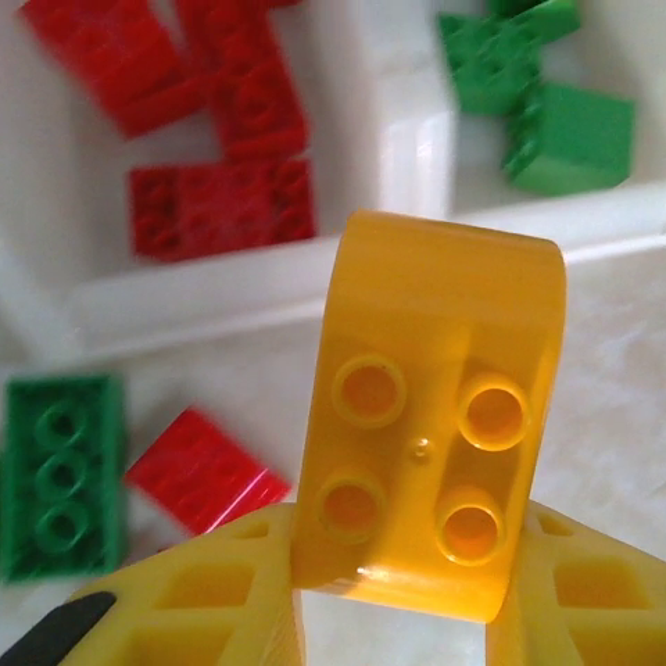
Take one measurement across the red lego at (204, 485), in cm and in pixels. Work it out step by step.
True size ≈ 3.1 cm
Opposite edges: (176, 520), (238, 443)
Size in the image = √((238 − 176)² + (520 − 443)²) = 99 px
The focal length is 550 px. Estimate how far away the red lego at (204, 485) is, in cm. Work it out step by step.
Distance = focal length × true size / size in the image = 550 × 3.1 / 99 = 17.2 cm
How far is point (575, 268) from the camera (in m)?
0.238
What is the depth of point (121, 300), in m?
0.167
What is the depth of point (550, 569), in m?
0.071
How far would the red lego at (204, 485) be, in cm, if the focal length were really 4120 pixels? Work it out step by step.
Distance = focal length × true size / size in the image = 4120 × 3.1 / 99 = 129.0 cm
